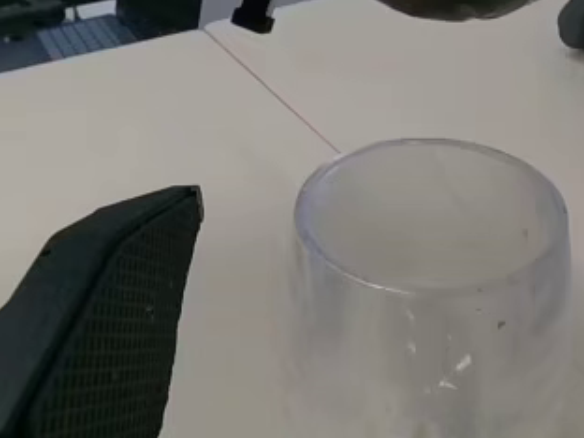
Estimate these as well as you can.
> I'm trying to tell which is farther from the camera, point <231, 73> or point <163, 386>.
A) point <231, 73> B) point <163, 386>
A) point <231, 73>
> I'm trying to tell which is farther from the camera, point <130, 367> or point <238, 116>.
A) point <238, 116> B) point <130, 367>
A) point <238, 116>
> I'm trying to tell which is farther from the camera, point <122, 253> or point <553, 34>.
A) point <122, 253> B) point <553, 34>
B) point <553, 34>
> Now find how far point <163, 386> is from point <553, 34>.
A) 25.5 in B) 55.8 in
A) 25.5 in
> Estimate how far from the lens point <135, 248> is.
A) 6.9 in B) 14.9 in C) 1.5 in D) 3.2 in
D) 3.2 in
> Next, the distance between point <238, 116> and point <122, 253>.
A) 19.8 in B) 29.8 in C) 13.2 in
A) 19.8 in
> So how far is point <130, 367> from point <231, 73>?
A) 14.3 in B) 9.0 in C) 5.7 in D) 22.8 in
D) 22.8 in
